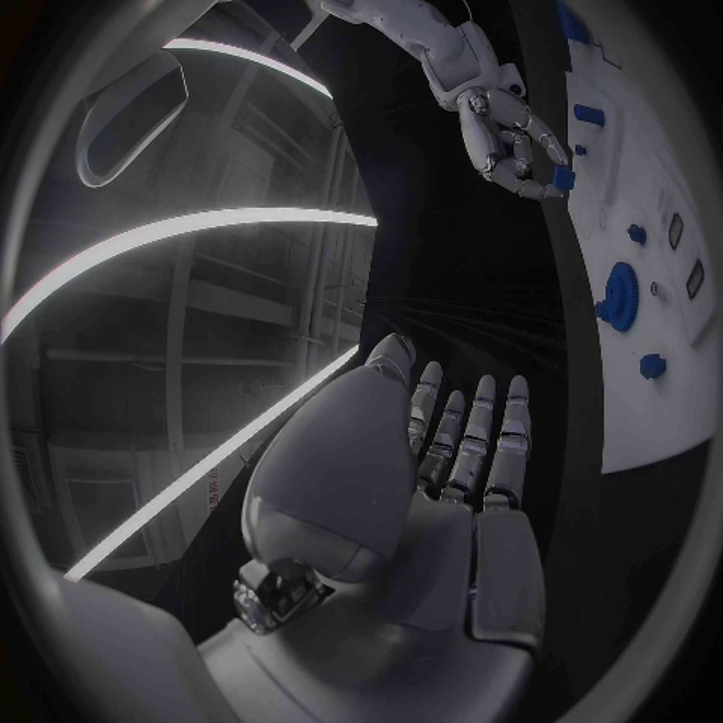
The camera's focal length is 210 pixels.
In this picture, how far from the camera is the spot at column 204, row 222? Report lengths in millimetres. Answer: 947 millimetres
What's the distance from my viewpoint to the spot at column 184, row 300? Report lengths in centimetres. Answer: 132.9 centimetres
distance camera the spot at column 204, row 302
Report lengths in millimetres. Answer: 1561 millimetres
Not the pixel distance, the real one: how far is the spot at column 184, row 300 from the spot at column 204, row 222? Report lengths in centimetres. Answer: 72.1 centimetres
